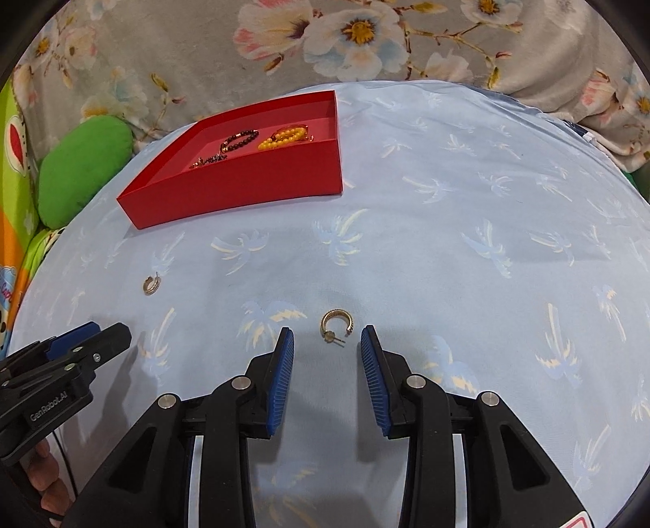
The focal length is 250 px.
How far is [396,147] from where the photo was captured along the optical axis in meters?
0.254

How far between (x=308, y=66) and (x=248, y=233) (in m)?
0.482

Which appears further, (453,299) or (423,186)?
(423,186)

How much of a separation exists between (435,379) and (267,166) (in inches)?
7.26

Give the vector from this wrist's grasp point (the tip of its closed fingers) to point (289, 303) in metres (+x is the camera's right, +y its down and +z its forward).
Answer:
(-0.023, -0.019, 0.019)

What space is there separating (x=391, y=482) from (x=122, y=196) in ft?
1.046

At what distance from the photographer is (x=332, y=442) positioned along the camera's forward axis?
97 mm

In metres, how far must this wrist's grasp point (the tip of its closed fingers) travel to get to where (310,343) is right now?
0.010

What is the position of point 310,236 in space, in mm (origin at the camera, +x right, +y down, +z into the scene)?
(-11, -26, 179)

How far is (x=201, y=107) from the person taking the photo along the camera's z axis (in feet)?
1.546

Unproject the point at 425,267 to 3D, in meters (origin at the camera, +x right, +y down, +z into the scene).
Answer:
(0.061, -0.003, 0.149)

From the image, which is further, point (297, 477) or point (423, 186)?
point (423, 186)

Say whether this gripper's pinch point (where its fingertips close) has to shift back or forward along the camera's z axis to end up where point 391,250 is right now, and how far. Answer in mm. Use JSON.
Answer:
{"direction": "forward", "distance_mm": 32}

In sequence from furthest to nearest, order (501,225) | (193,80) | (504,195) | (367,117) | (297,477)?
(193,80), (367,117), (504,195), (501,225), (297,477)

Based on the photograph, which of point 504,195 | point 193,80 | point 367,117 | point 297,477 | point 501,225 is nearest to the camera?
point 297,477

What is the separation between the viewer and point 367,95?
356mm

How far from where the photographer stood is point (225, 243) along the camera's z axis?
7.47 inches

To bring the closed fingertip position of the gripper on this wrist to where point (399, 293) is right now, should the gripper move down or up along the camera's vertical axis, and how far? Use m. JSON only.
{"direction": "up", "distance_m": 0.025}

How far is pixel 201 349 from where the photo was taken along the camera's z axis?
136 mm

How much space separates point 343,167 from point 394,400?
0.726 feet

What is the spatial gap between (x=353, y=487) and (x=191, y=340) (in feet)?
0.416

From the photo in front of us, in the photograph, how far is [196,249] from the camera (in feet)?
0.630

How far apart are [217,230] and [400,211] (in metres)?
0.152

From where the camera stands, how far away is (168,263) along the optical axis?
18.9 centimetres

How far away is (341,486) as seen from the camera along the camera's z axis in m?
0.083

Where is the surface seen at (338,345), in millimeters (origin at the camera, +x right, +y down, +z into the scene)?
(6, 38, 128)
